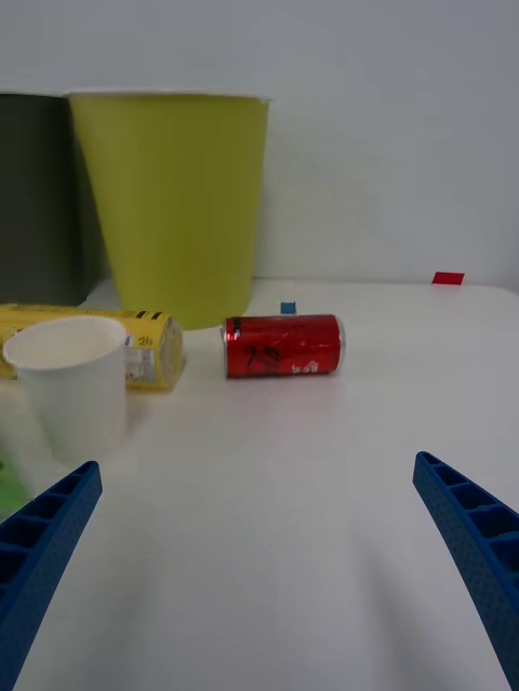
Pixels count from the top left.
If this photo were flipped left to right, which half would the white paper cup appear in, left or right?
Right

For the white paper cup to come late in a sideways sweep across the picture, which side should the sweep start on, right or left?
Right

